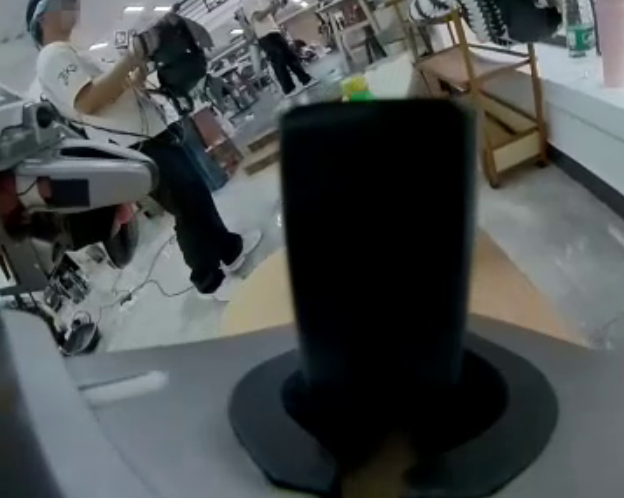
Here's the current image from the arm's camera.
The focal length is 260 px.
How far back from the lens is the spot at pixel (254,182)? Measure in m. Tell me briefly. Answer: The spot at pixel (254,182) sits 2.43 m from the camera.
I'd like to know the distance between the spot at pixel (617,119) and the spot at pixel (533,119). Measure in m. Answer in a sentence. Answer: The spot at pixel (533,119) lies at a distance from the spot at pixel (617,119) of about 0.45 m.
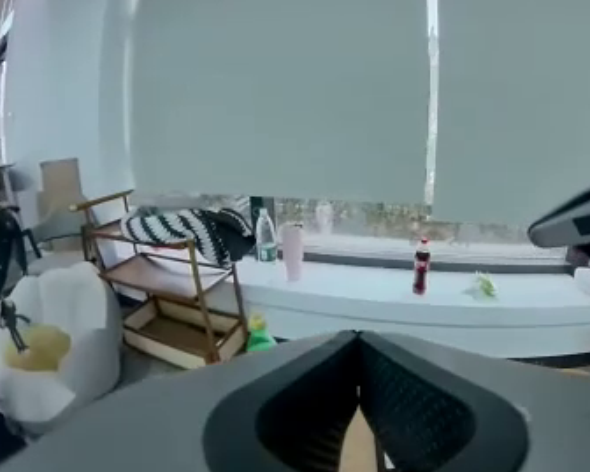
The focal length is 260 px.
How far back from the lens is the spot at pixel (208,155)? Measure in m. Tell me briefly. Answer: The spot at pixel (208,155) sits 1.38 m from the camera.
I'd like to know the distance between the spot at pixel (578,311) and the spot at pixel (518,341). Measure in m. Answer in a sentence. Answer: The spot at pixel (518,341) lies at a distance from the spot at pixel (578,311) of about 0.30 m.
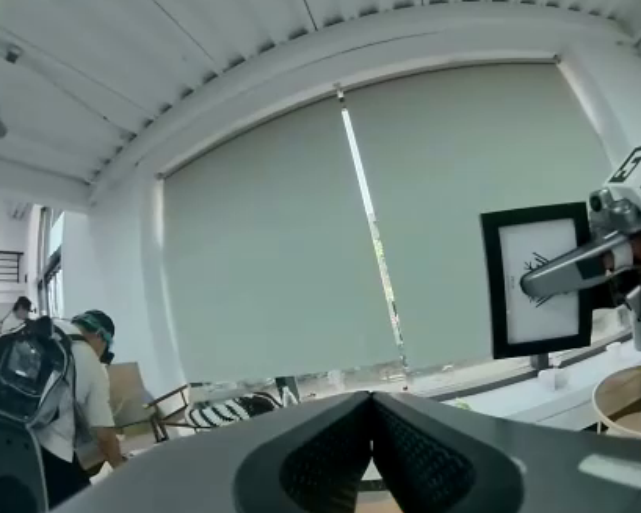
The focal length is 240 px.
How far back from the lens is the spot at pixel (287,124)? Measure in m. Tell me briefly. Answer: The spot at pixel (287,124) sits 1.67 m from the camera.
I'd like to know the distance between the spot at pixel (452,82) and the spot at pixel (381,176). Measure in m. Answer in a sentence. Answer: The spot at pixel (381,176) lies at a distance from the spot at pixel (452,82) of about 0.89 m.
